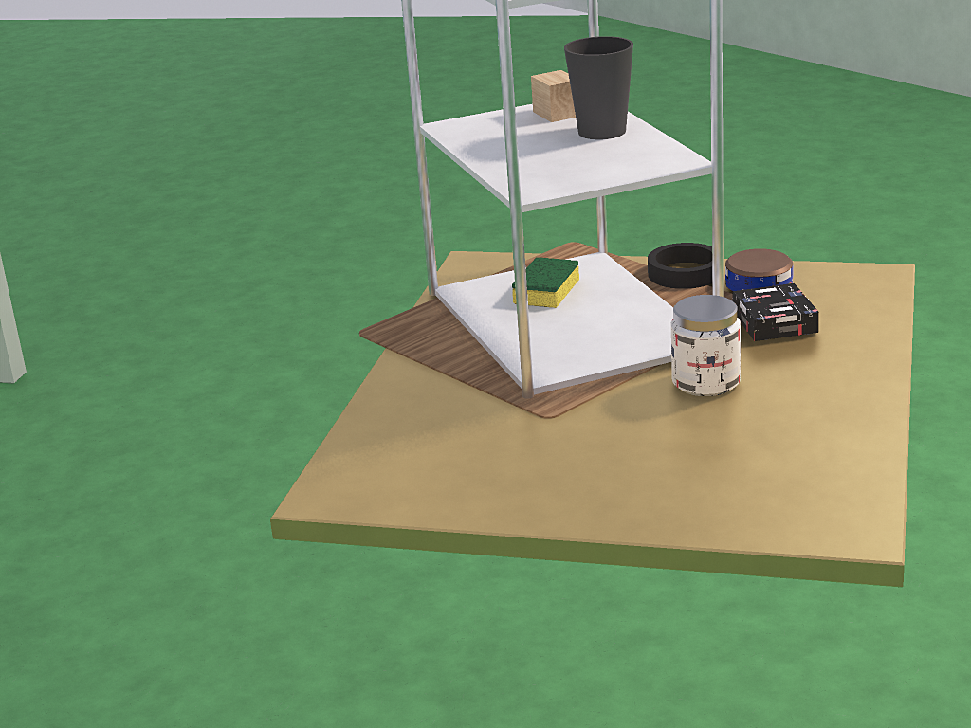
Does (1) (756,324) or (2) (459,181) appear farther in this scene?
(2) (459,181)

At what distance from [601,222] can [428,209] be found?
0.817 ft

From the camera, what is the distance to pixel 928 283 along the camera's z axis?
397.4cm

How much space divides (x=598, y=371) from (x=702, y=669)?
3.160 ft

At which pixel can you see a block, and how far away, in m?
[552,96], 1.991 m

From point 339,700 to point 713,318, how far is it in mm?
1175

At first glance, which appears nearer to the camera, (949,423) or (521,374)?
(521,374)

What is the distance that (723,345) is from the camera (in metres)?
1.798

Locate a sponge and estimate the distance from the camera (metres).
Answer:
(549, 281), 2.054 metres

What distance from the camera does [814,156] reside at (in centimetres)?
484.3

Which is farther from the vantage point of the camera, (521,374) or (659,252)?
(659,252)

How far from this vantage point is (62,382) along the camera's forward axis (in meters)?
3.824

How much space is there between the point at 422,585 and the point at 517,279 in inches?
50.38

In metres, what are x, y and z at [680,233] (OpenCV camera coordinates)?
(0.523, -0.350, 4.378)

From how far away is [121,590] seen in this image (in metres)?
3.013

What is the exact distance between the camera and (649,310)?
2.020 metres

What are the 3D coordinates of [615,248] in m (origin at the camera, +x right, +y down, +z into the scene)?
(0.345, -0.305, 4.315)

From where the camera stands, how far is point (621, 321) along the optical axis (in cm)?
199.6

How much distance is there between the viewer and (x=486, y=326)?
2.012 meters
